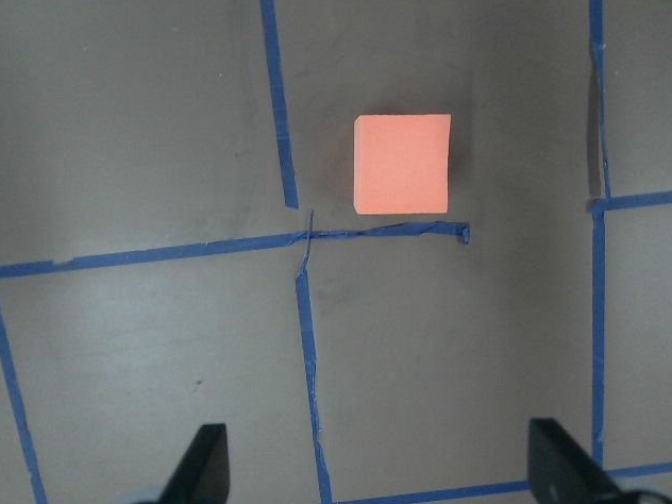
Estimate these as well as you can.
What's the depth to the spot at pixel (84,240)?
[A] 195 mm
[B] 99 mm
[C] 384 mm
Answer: C
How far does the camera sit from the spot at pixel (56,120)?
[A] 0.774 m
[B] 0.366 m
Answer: B
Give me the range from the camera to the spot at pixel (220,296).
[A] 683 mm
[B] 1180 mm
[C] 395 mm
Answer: C
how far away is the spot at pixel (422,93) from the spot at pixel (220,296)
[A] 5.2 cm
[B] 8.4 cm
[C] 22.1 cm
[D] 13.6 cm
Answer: C
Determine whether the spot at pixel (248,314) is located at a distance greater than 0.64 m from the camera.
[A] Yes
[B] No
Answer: B
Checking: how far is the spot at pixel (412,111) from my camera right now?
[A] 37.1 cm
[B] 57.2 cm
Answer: A
